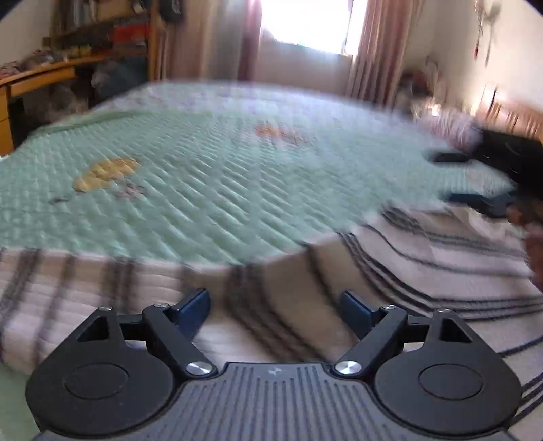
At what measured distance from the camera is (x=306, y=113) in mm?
673

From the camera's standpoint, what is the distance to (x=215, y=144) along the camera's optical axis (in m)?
0.367

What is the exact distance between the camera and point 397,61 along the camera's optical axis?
5.781ft

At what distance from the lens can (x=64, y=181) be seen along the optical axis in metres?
0.232

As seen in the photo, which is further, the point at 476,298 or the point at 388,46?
the point at 388,46

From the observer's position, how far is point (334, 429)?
4.1cm

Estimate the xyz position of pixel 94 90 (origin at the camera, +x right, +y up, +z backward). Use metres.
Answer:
(-1.371, 1.095, -1.327)

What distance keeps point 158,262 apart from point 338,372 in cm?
14.9

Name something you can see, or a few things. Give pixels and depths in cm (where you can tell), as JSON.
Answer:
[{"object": "window", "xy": [305, 23]}, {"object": "striped garment", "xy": [424, 257]}, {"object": "bed", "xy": [218, 189], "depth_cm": 25.7}]

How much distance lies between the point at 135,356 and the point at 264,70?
7.720 ft

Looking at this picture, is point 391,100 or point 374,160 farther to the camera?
point 391,100

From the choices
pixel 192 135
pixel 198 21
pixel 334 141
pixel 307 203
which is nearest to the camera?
pixel 307 203

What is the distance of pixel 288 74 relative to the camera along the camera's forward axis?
1.951m

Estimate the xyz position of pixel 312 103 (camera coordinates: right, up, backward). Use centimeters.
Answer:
(14.0, 49.2, -86.3)

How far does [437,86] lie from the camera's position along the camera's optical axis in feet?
5.795

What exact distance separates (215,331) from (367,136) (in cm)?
58.7

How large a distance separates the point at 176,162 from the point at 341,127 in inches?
17.56

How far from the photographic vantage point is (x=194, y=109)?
0.560 metres
